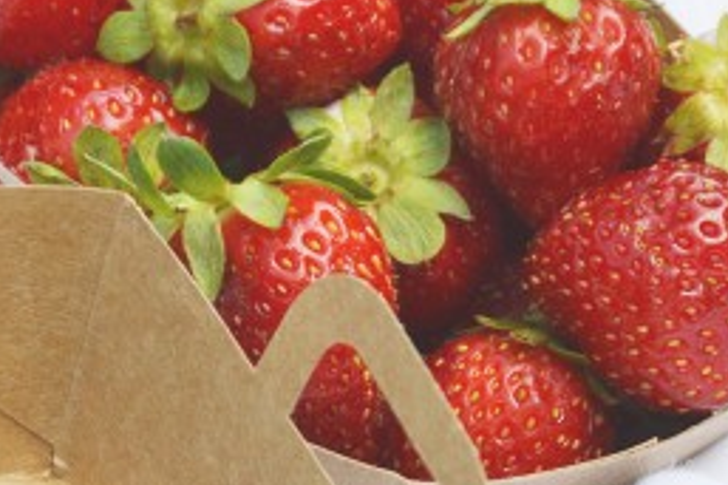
the strawberry at <262, 259> major axis length: 4 centimetres.
